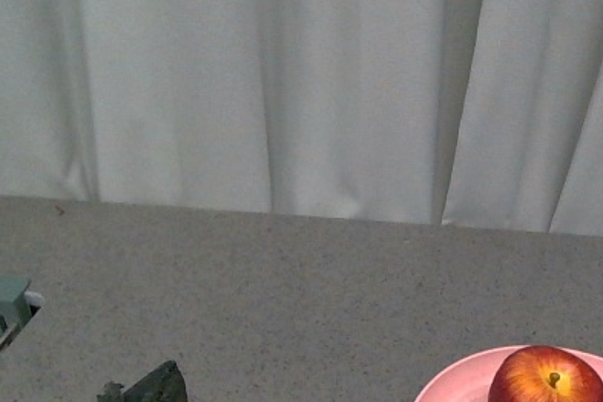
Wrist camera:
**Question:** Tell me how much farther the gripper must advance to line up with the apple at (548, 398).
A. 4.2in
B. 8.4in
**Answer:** B

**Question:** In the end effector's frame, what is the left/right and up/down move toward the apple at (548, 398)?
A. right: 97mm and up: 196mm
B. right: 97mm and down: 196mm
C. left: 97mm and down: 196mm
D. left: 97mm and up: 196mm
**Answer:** B

